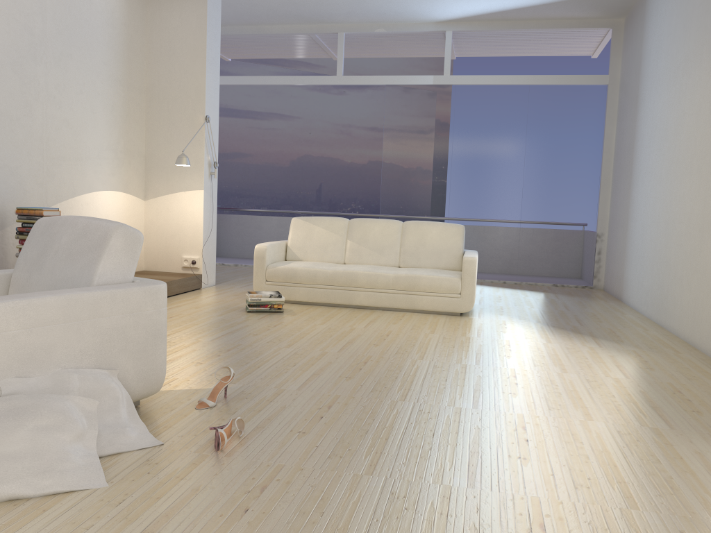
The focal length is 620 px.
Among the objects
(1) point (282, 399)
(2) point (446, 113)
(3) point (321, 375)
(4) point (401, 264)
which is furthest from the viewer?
(2) point (446, 113)

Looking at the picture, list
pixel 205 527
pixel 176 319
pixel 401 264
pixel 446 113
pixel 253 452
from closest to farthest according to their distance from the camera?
pixel 205 527
pixel 253 452
pixel 176 319
pixel 401 264
pixel 446 113

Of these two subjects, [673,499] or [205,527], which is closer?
[205,527]

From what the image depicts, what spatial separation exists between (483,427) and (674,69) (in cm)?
456

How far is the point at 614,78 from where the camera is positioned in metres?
8.15

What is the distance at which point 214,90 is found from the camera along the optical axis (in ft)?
22.5

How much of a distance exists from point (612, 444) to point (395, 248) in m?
3.93

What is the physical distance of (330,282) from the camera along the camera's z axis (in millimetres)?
5923

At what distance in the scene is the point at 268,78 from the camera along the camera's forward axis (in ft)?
29.9

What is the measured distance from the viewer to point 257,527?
1.81m

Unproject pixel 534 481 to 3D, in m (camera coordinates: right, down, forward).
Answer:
(0.64, 0.77, 2.20)

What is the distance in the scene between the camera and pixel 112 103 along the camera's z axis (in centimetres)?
619

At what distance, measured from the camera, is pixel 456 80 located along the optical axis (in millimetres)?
8571

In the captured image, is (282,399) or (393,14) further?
(393,14)

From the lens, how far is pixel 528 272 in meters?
8.61

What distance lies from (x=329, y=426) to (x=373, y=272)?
3239 millimetres

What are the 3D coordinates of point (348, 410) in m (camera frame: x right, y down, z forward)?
(-0.03, 0.68, 2.90)

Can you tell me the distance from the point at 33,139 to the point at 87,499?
4.12m

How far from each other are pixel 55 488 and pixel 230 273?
6.55 meters

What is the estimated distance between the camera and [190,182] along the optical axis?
22.1ft

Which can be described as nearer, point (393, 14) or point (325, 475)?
point (325, 475)

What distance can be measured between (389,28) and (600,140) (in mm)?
3289

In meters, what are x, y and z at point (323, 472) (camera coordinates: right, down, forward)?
(-0.12, 0.74, 2.20)
